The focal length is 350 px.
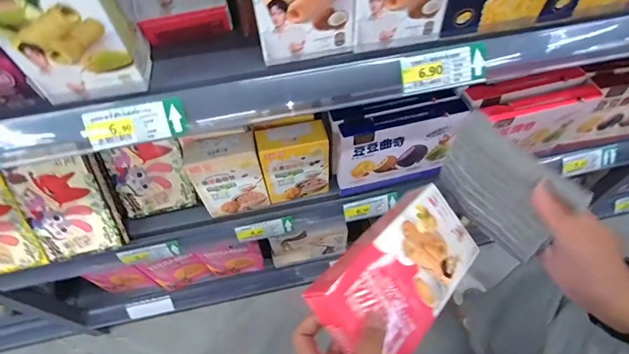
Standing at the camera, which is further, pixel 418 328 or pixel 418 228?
pixel 418 228

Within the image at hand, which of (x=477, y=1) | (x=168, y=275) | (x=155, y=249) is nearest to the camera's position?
(x=477, y=1)

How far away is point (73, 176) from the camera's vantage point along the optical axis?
49.0 cm

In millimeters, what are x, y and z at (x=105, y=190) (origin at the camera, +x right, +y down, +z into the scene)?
(-306, 20, 518)

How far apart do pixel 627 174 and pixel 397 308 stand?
86.1 cm

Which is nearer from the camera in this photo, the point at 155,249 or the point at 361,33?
the point at 361,33

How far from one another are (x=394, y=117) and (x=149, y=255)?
0.44m

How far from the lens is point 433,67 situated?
1.216ft

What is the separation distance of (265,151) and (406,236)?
224 millimetres

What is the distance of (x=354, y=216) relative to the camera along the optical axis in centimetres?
59.7

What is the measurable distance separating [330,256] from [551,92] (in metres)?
0.50

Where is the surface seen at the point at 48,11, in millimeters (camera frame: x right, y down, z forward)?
(-202, -125, 268)

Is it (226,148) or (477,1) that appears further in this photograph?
(226,148)

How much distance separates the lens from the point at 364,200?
1.931 feet

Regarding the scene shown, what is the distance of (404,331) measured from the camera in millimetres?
302

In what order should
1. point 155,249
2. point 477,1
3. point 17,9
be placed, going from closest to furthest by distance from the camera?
1. point 17,9
2. point 477,1
3. point 155,249

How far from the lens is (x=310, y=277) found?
810 mm

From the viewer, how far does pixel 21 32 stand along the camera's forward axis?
27.8 cm

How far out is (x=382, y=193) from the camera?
1.916ft

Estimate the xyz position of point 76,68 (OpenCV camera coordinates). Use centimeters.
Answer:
(-20.9, -9.6, 31.1)

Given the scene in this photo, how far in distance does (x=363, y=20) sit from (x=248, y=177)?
271 mm

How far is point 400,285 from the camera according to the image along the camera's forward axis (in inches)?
12.46

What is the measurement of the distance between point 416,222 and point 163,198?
39.4cm
